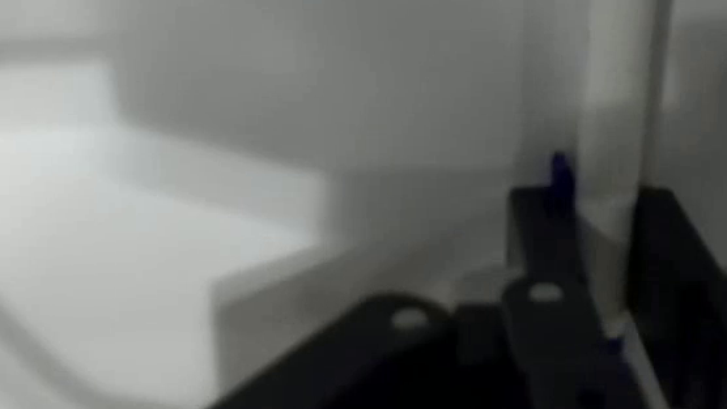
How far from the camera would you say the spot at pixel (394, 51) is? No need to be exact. It's about 6 in away.
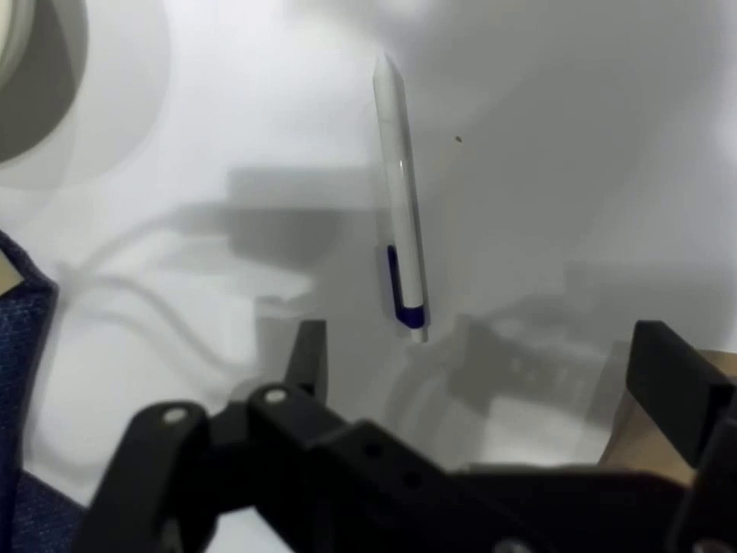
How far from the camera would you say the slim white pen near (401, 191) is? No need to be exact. It's about 11 in away.
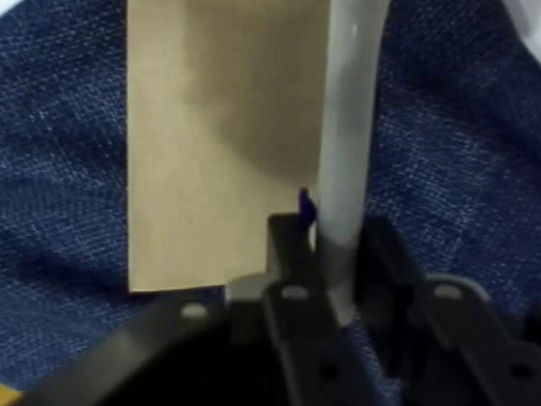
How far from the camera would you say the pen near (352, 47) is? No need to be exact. It's about 6 in away.
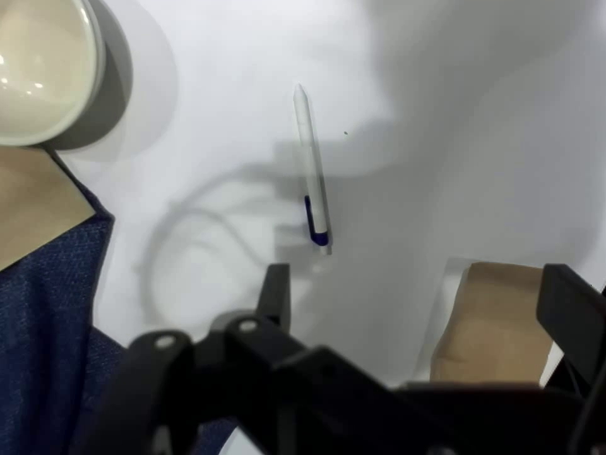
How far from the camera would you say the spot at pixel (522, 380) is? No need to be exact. It's about 18 in away.
